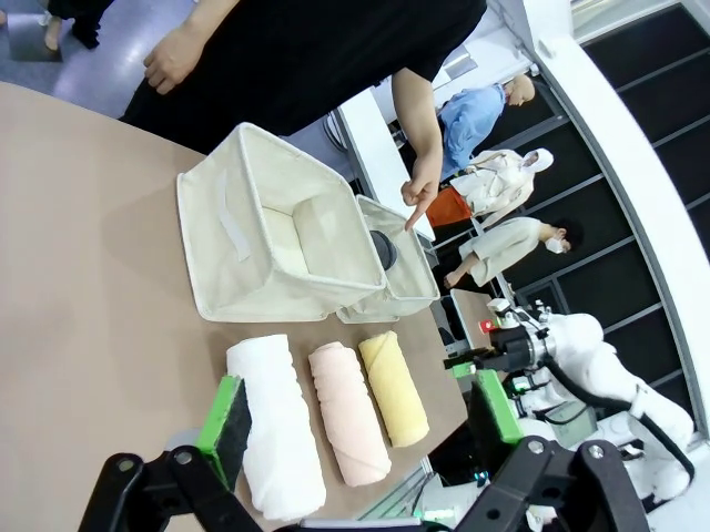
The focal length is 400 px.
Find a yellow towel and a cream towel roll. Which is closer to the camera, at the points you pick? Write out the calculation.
Yellow towel: pixel (385, 366), depth: about 71.0 cm
Cream towel roll: pixel (351, 421), depth: about 54.2 cm
Compare the depths: 54.2 < 71.0
Answer: cream towel roll
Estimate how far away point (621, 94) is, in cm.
309.0
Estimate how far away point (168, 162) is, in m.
0.515
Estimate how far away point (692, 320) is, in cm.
269.8
